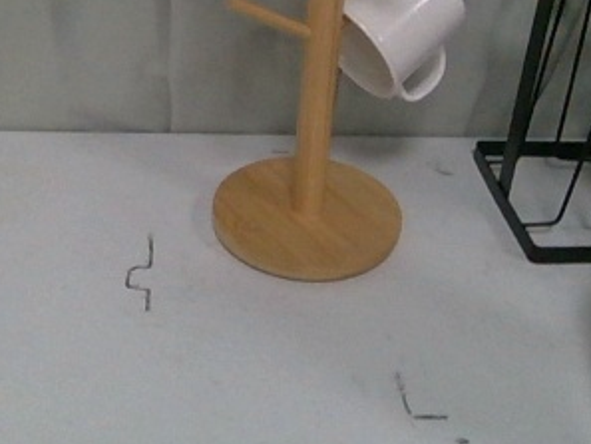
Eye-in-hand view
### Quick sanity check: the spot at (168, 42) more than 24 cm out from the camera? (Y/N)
Y

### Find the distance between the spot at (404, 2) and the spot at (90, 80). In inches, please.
Around 9.6 in

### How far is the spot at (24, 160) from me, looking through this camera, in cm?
Around 57.9 cm

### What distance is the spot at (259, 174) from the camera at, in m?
Around 0.557 m

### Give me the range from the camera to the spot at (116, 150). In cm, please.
Around 59.7 cm

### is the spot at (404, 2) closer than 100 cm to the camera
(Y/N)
Y

